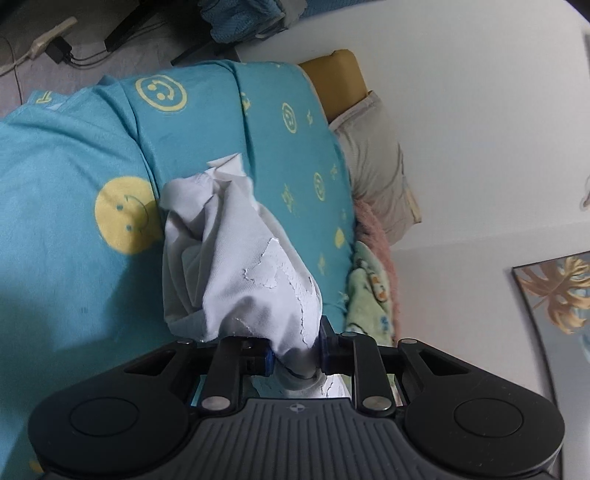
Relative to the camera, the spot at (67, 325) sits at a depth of 13 cm.
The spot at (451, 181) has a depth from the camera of 118 cm.
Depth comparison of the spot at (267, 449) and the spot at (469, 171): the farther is the spot at (469, 171).
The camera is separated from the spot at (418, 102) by 98 cm.
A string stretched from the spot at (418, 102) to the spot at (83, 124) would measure 123 cm.
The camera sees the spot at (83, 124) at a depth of 15 cm.
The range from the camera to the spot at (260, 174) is 41 cm.
